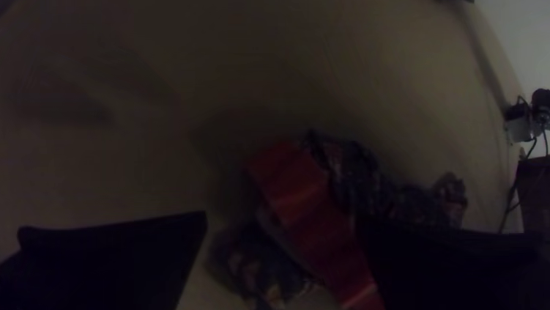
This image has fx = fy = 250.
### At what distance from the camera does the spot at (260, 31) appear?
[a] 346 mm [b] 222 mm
b

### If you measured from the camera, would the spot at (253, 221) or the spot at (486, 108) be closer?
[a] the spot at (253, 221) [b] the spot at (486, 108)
a

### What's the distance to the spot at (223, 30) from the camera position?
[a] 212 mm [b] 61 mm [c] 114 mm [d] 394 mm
a

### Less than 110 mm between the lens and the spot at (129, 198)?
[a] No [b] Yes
a

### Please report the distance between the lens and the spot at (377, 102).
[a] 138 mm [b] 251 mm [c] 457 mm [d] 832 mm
b

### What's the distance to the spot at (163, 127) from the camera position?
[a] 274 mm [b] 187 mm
b

